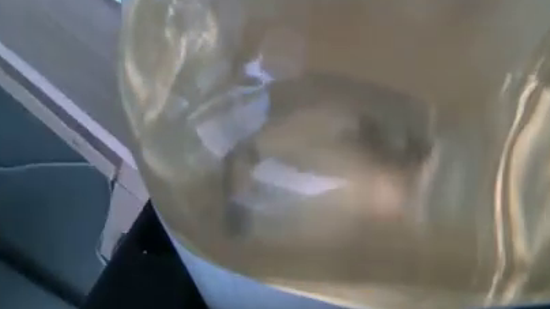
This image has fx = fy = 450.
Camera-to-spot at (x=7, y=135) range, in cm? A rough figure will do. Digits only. 106
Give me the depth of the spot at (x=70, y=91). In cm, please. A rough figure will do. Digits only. 43
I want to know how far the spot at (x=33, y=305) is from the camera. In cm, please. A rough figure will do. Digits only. 99
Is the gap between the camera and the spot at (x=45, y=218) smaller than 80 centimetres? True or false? false
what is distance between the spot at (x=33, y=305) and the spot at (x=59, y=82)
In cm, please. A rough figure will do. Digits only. 75
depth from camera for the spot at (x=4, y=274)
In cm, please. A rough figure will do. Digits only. 98
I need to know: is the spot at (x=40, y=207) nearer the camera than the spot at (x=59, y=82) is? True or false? false
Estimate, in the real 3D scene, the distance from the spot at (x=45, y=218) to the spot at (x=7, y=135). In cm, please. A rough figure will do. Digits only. 22
